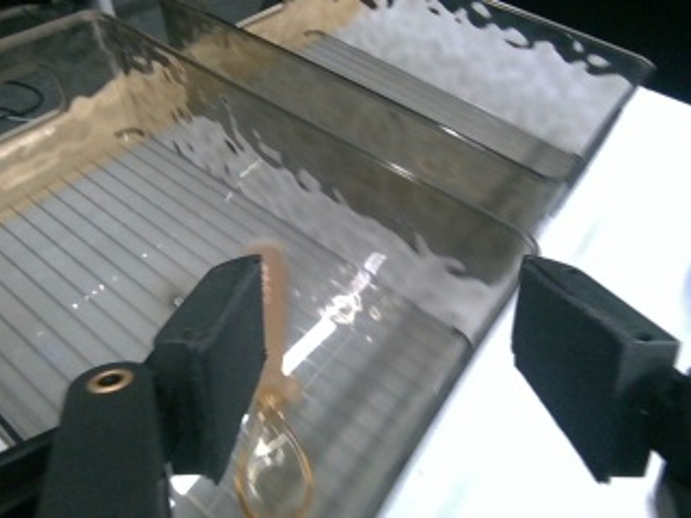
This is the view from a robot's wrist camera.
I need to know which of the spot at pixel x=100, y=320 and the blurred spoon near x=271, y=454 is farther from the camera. spot at pixel x=100, y=320
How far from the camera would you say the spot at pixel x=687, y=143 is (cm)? 35.3
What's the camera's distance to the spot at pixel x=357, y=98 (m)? 0.229
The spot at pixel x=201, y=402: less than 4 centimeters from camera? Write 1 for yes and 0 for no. 0
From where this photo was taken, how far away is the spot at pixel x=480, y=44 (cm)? 32.9
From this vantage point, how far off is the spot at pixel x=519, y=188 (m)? 0.201
